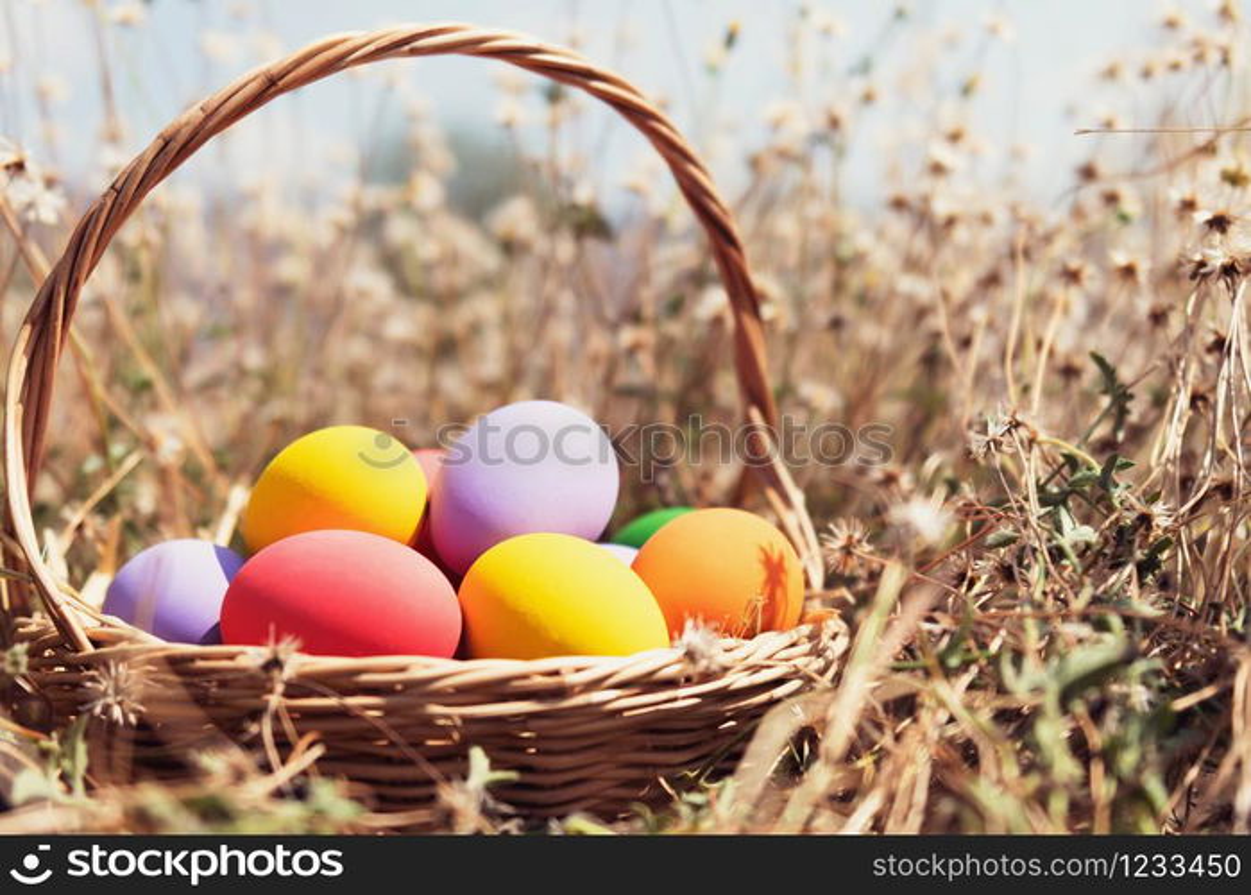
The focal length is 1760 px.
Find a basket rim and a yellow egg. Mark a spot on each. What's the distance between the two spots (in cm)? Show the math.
Basket rim: at (380, 664), depth ≈ 39.5 cm
Yellow egg: at (557, 602), depth ≈ 43.1 cm
Gap across the image ≈ 4.0 cm
Depth gap = 43.1 - 39.5 = 3.6 cm
Distance = √(gap across the image² + depth gap²) = √(4.0² + 3.6²) = 5.4 cm
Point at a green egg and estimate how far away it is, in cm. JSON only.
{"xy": [646, 525], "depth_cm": 53.1}
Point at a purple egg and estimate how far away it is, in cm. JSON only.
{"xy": [523, 480], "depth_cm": 48.0}
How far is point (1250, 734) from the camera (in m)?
0.383
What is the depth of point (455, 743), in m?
0.406
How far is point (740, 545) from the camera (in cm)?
46.3
